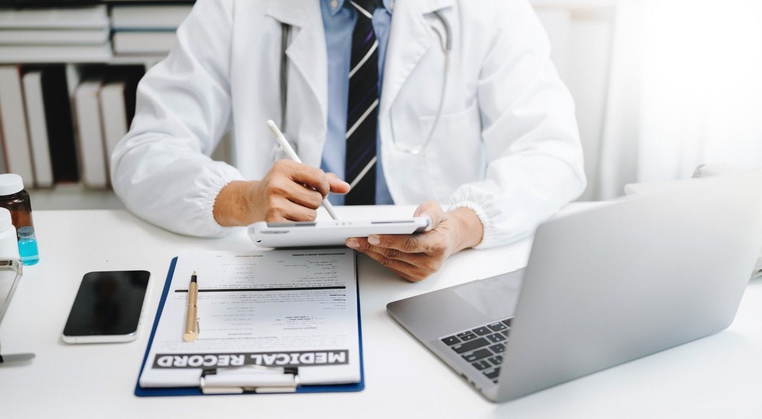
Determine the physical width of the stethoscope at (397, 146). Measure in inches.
8.8 in.
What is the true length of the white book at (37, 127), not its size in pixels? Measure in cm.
24.3 cm.
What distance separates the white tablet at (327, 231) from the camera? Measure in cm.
113.9 cm.
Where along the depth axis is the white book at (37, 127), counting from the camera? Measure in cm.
221.6 cm.
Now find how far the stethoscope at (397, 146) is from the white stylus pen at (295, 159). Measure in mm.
360 mm.
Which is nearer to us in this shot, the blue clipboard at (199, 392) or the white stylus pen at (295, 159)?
The blue clipboard.
